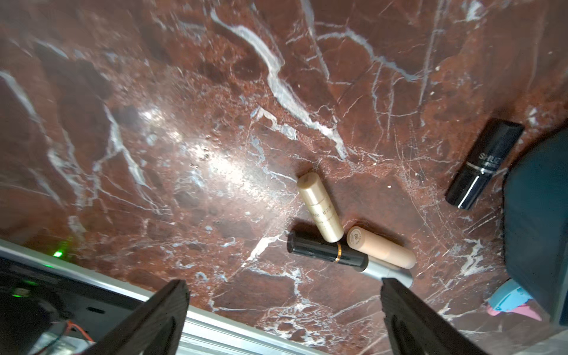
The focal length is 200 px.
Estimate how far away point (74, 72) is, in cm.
11.4
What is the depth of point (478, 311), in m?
0.335
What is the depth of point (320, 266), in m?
0.225
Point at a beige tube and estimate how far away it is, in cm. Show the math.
Position in the image: (314, 195)
Opposite edges: (310, 213), (331, 202)
Size in pixels = sqrt((331 - 310)^2 + (213 - 202)^2) = 24 px
Physical size ≈ 1.9 cm
Distance from the camera = focal length * physical size / size in pixels = 200 * 1.9 / 24 = 15.8 cm
